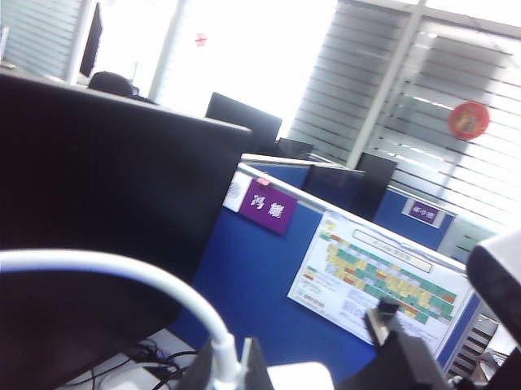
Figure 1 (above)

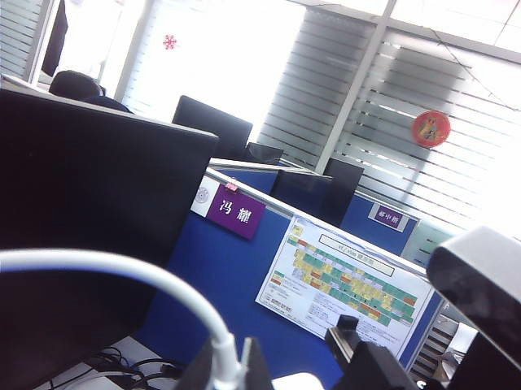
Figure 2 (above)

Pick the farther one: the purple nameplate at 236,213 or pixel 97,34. pixel 97,34
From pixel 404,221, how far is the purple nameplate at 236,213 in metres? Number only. 1.25
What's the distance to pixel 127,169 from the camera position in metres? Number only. 0.42
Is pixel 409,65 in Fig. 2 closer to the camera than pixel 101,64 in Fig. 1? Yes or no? Yes
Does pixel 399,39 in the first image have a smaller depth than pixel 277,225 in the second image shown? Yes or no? No
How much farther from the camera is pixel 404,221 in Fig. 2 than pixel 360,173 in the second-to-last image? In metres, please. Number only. 0.26
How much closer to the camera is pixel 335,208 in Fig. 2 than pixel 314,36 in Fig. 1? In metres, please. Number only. 0.34
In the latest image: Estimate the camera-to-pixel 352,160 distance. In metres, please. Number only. 1.94
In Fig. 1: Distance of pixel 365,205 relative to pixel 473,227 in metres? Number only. 0.52
